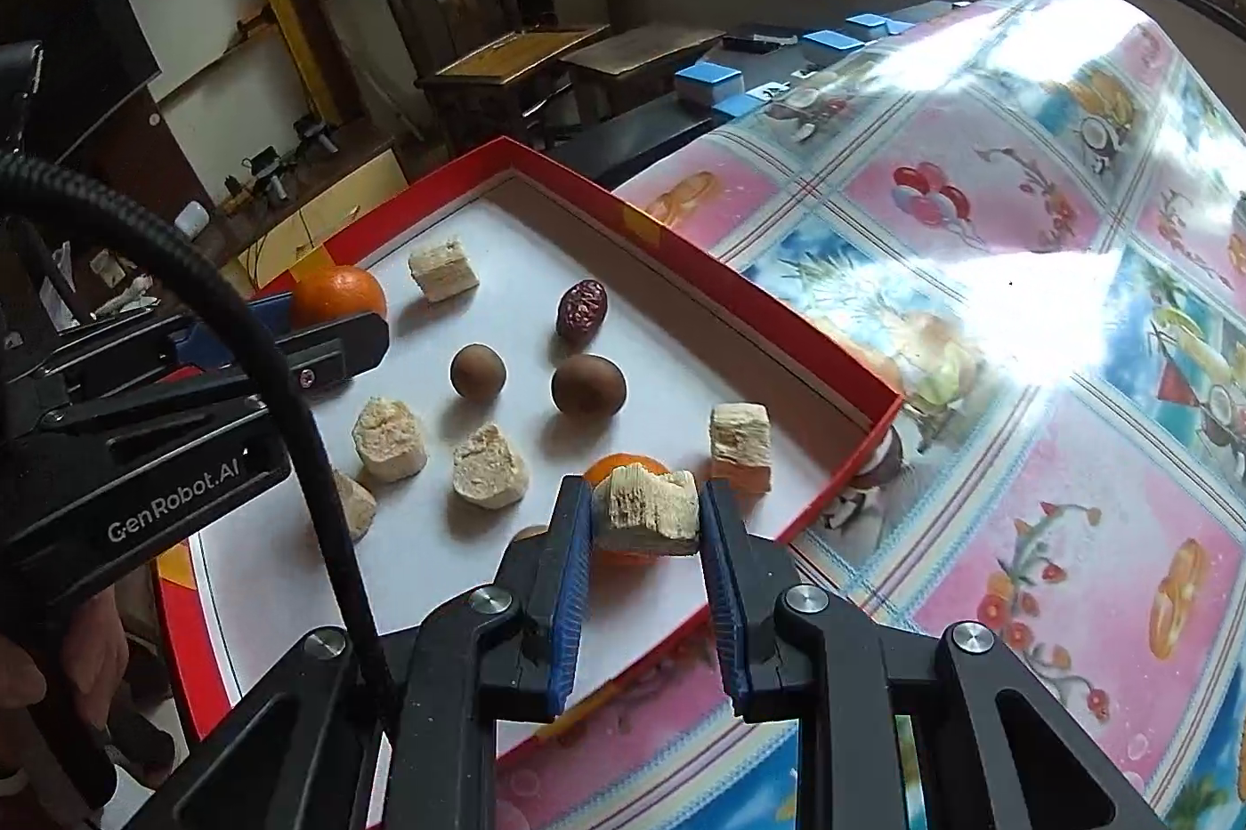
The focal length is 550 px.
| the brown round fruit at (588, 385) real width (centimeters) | 3 |
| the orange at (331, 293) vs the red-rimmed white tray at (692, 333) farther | red-rimmed white tray |
